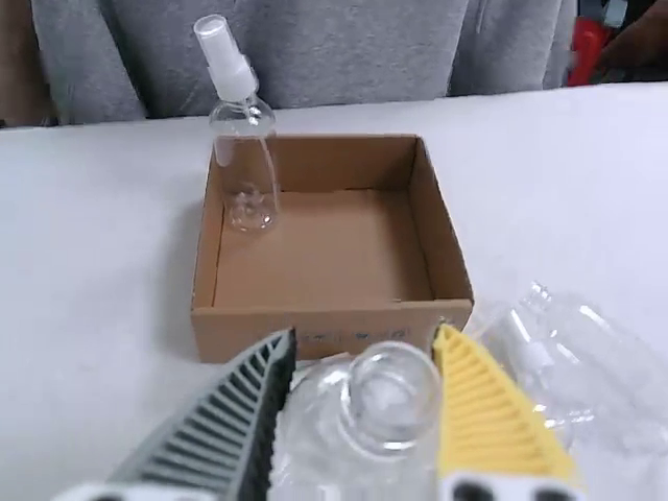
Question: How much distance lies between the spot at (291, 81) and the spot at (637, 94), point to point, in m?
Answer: 0.411 metres or so.

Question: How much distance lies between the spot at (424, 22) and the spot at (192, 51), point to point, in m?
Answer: 0.201 metres or so.

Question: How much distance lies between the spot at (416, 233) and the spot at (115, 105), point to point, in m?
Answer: 0.286 metres or so.

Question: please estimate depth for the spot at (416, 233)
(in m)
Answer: The depth is 0.356 metres.

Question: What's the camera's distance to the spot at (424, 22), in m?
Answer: Roughly 0.413 metres from the viewpoint.

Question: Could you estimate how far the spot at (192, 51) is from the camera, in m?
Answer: Looks like 0.398 metres.

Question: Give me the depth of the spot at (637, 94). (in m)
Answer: It's roughly 0.549 metres from the lens.

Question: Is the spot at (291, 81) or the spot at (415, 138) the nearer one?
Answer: the spot at (415, 138)

